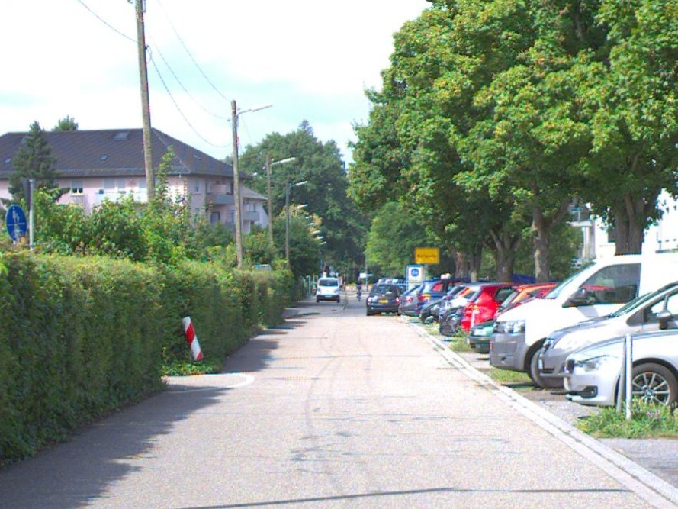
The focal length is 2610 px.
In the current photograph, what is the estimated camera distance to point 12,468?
19813 mm

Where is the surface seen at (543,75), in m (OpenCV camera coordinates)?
(2.99, -2.60, 38.25)

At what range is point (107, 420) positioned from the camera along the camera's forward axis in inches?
1063

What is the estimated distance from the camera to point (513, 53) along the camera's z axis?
39585mm

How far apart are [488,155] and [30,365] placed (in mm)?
35609

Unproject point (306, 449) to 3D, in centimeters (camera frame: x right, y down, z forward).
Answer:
(-28, 169, 2279)

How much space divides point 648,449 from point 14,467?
6.00 metres

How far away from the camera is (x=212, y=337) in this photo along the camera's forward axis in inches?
1733

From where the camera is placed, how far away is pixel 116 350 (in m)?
27.6

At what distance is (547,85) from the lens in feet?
125

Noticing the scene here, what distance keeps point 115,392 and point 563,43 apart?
42.2 feet

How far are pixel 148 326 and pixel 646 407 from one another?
24.6 feet

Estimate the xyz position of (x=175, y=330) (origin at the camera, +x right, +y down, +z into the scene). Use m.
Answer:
(-2.22, 1.03, 35.55)

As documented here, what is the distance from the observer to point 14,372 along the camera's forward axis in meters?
19.3

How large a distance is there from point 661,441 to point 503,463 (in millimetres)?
3451

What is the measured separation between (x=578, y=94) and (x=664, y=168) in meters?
1.73

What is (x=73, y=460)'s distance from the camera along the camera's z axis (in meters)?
21.1

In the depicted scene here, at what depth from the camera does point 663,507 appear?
16.9m
